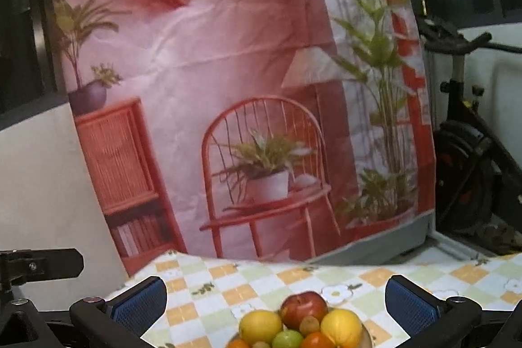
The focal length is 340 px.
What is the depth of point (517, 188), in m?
0.884
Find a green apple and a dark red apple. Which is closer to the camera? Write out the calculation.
Green apple: pixel (287, 341), depth ~ 38.2 cm
Dark red apple: pixel (297, 306), depth ~ 42.9 cm
Compare the depths: 38.2 < 42.9
Closer to the camera: green apple
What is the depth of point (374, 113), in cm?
114.5
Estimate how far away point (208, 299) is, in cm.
58.7
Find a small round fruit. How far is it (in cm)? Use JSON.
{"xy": [317, 346], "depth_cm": 35.5}
